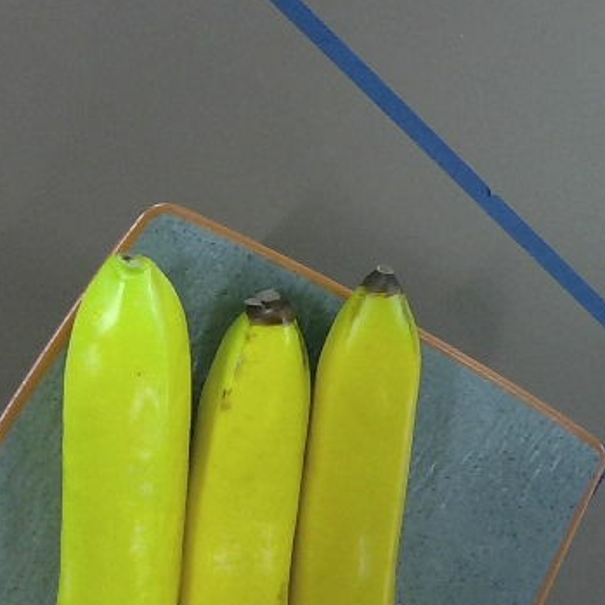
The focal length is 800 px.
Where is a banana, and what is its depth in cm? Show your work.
Pixel: (366, 373)
Edge pixels: (310, 438), (410, 449)
Span in the image = √((410 - 310)² + (449 - 438)²) = 101 px
Physical span ≈ 3.5 cm
Depth = focal length · physical span / span in the image = 800 · 3.5 / 101 = 27.7 cm
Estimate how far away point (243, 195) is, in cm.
34.3
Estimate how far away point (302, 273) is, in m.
0.296
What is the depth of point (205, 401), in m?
0.274
